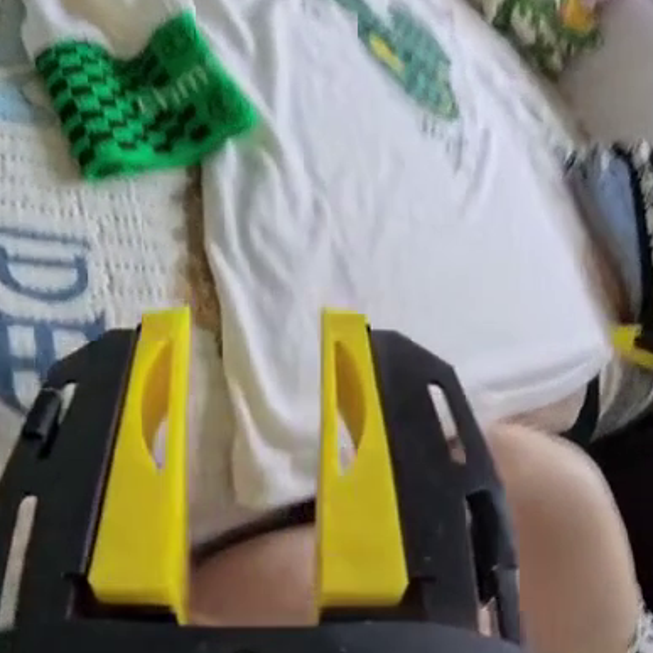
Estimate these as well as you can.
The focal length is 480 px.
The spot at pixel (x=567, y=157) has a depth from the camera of 1.17 m.
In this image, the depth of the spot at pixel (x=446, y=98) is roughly 0.69 m.
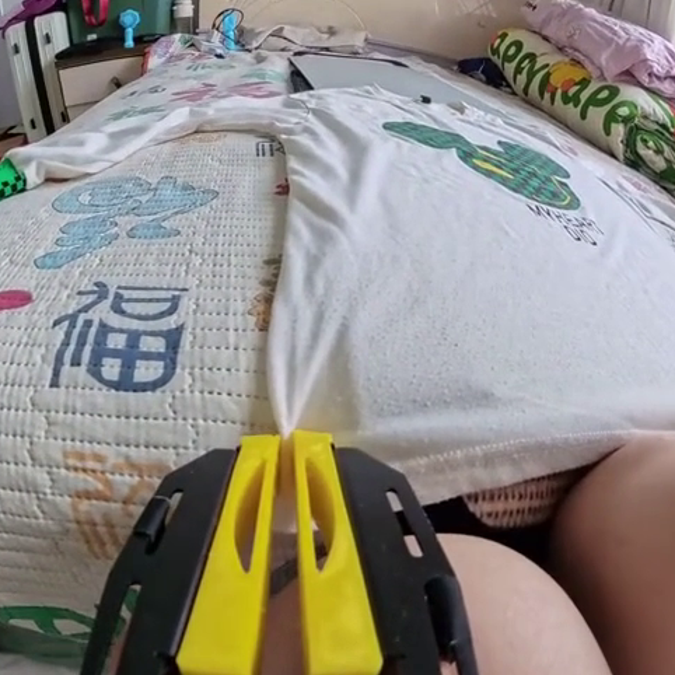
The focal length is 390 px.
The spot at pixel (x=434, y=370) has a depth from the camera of 0.26 m.
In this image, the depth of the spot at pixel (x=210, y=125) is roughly 0.59 m.
